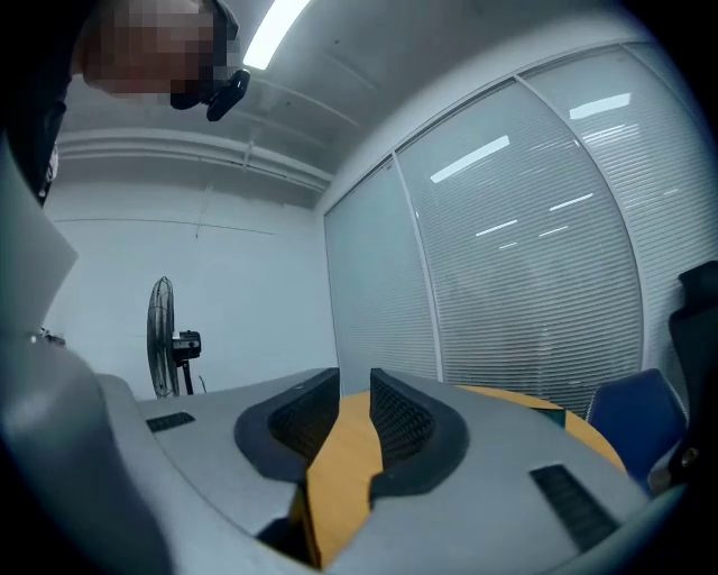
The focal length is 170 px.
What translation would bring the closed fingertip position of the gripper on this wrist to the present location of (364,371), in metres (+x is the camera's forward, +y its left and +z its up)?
(1.333, -0.071, -0.723)

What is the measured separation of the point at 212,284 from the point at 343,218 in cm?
148.9

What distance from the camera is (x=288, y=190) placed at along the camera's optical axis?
2164 mm

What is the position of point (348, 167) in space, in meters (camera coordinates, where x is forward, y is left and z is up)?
(1.700, 0.098, 1.331)

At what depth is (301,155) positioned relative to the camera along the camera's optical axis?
2.077 m

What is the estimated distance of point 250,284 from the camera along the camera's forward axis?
1.576 meters

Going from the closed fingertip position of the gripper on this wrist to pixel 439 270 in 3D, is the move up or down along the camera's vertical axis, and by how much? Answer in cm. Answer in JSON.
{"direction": "up", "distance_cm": 14.6}

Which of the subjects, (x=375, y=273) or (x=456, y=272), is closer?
(x=456, y=272)

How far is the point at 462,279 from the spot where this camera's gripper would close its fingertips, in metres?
0.964

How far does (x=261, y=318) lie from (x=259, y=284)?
13.83 inches

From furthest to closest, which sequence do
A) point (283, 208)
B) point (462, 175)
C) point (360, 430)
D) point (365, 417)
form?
1. point (283, 208)
2. point (462, 175)
3. point (365, 417)
4. point (360, 430)

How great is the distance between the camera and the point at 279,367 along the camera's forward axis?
1.520 meters

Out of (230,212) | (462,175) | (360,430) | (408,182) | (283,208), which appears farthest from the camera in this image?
(283,208)

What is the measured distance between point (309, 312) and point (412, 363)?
4.019 feet

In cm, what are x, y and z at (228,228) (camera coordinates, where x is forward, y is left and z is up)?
(155.1, 141.0, 62.4)

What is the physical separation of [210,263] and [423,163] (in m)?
2.072

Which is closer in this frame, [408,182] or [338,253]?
[408,182]

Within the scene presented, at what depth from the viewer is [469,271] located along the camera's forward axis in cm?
83.0

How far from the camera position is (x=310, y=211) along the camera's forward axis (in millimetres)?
2288

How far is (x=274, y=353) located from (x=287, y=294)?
0.628 metres

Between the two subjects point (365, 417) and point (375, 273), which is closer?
point (365, 417)

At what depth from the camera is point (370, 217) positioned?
4.703 ft

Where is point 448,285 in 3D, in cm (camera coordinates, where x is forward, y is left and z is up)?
(92.4, -53.3, -0.2)

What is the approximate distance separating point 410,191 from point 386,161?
0.458m

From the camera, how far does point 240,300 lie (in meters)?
1.481

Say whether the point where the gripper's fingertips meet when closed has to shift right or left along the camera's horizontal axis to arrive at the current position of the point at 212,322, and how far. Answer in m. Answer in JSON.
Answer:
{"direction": "left", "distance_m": 1.324}

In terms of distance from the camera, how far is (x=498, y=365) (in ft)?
2.213
